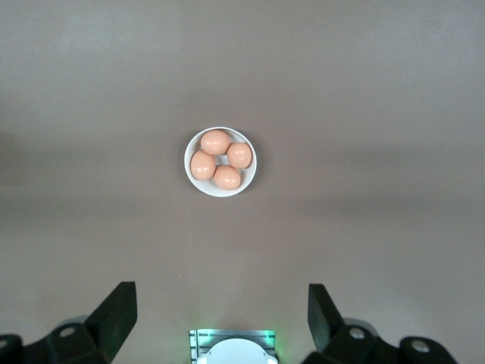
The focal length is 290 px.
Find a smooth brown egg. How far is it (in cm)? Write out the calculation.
Location: (216, 140)
Edge pixels: (201, 142), (229, 142)
Apparent size = 229 − 201 = 28 px
Real size ≈ 4.7 cm
Depth = focal length × real size / apparent size = 290 × 4.7 / 28 = 48.7 cm
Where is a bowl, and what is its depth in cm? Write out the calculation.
Location: (208, 186)
Edge pixels: (184, 161), (256, 161)
Apparent size = 256 − 184 = 72 px
Real size ≈ 12.2 cm
Depth = focal length × real size / apparent size = 290 × 12.2 / 72 = 49.1 cm
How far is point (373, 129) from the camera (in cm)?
51.1
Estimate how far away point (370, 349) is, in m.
0.097
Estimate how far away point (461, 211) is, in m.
0.560
